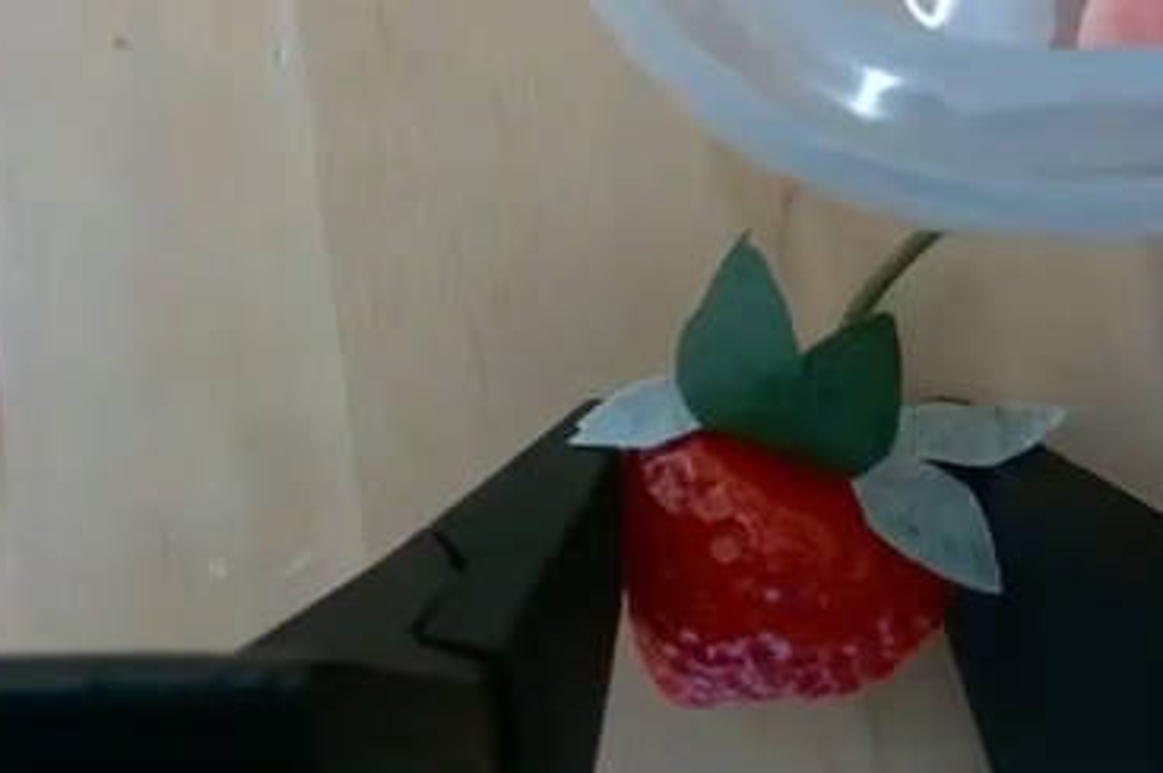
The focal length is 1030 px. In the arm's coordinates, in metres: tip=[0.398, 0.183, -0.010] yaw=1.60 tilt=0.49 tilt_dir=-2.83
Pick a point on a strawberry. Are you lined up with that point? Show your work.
Strawberry: at (781, 552)
Spot straight below the gripper: (794, 454)
Offset right in the picture ≈ 0.001 m
Offset up in the picture ≈ -0.006 m
Picture right, in the arm's axes = (cos(yaw), sin(yaw)) = (cos(1.60), sin(1.60)) = (-0.029, 1.000)
Picture up, in the arm's axes = (-sin(yaw), cos(yaw)) = (-1.000, -0.029)
Move = offset right × picture right + offset up × picture up = 0.001 × (-0.029, 1.000) + (-0.006) × (-1.000, -0.029) = (0.006, 0.001) m
Goal = tip + move = (0.398, 0.183) + (0.006, 0.001) = (0.404, 0.184) m
Length of the move = √(0.006² + 0.001²) = 0.006 m
Lined up (within 0.02 m)? 0.006 < 0.02, so yes
